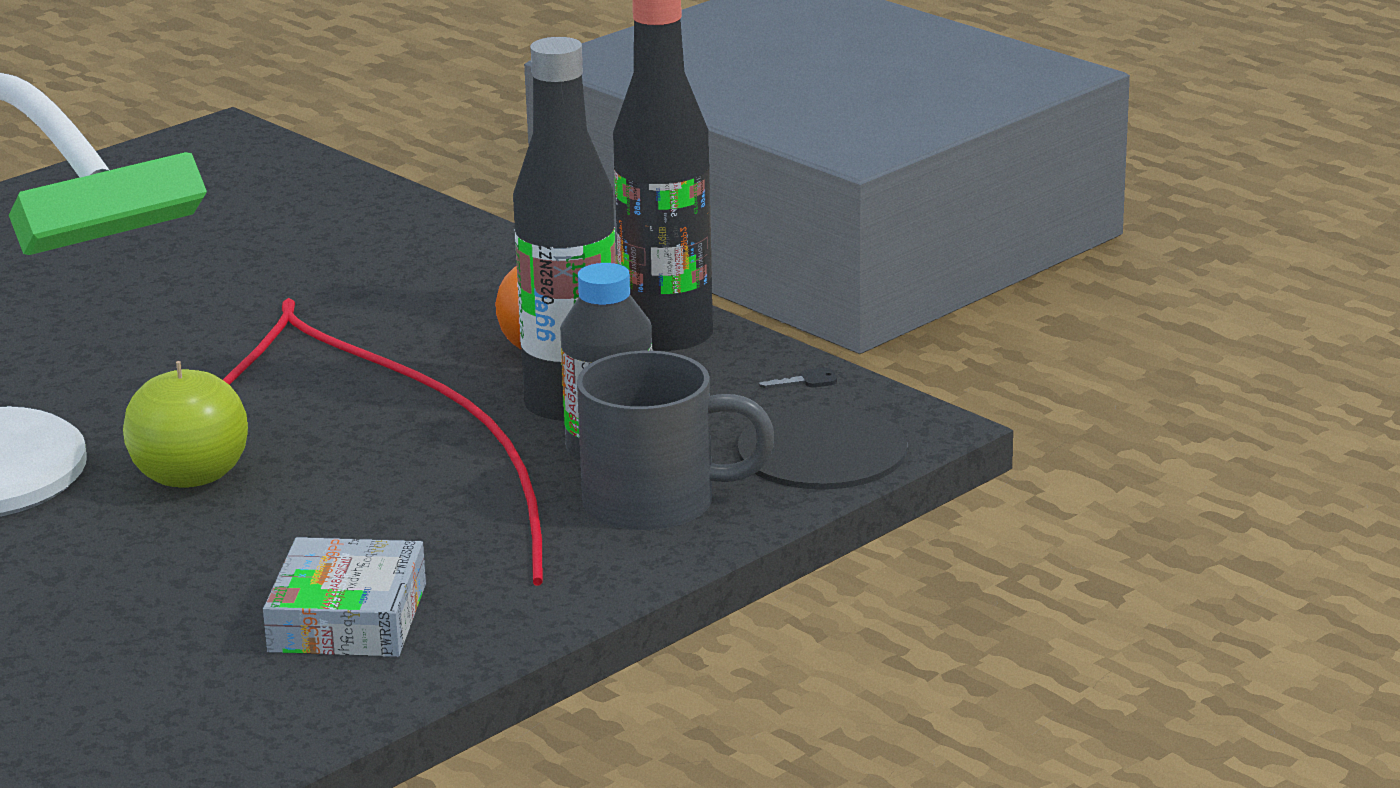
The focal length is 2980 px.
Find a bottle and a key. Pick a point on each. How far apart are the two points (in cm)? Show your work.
Bottle: at (556, 217), depth ~ 175.7 cm
Key: at (807, 378), depth ~ 185.5 cm
Offset across the image ~ 17.9 cm
Depth offset = 185.5 - 175.7 = 9.8 cm
Straight-line distance = sqrt(offset across the image**2 + depth offset**2) = sqrt(17.9**2 + 9.8**2) = 20.4 cm
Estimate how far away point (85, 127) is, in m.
4.03
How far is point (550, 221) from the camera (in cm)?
175.9
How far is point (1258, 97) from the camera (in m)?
4.03
